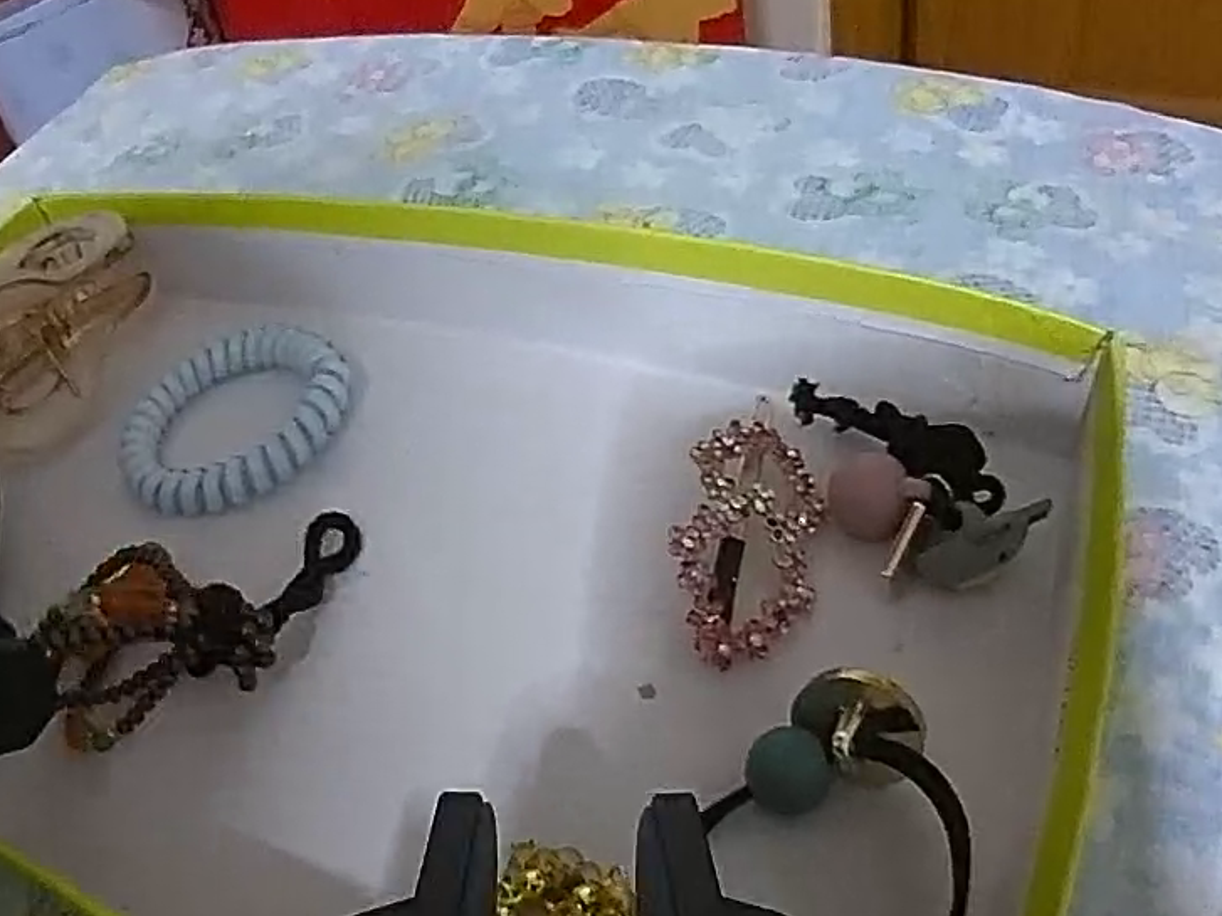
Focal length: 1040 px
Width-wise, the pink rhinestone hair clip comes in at 24 mm.
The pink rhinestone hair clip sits 184 mm from the camera.
